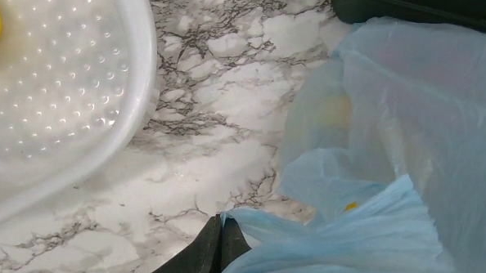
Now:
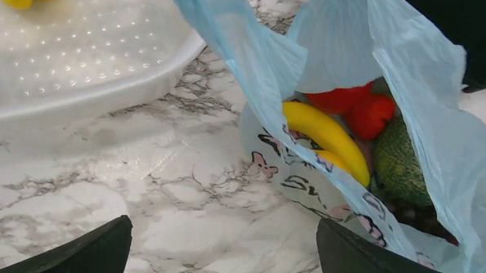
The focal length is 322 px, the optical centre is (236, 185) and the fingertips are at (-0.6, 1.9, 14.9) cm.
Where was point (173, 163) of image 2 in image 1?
[172, 197]
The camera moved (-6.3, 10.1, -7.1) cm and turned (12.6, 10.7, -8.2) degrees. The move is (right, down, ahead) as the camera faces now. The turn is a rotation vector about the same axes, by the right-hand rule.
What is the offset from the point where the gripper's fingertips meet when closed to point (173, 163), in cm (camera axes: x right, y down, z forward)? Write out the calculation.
Same point in image 1: (172, 197)
Lens distortion: small
With the camera's turn undone = (172, 197) rotated by (-12.6, -10.7, 8.2) degrees = (97, 258)
Disparity in y = 258 − 163 = 95 px
Pixels from centre = 258 − 185 = 73 px
Depth = (focal length × move down − pixels from centre × move ahead) ÷ disparity = (322 × 10.1 − 73 × (-7.1)) ÷ 95 = (3252.2 − (-518.3)) ÷ 95 = 3770.5 ÷ 95 = 39.7 cm
Right of the camera = (x − centre x) × depth ÷ focal length = (173 − 236) × 39.7 ÷ 322 = -7.8 cm
Down from the camera = (y − centre y) × depth ÷ focal length = (163 − 185) × 39.7 ÷ 322 = -2.7 cm
Offset = (right, down, depth) − fingertips = (-7.8, -2.7, 39.7) − (-0.6, 1.9, 14.9) = (-7.2, -4.6, 24.8) cm
Between the fingers? no
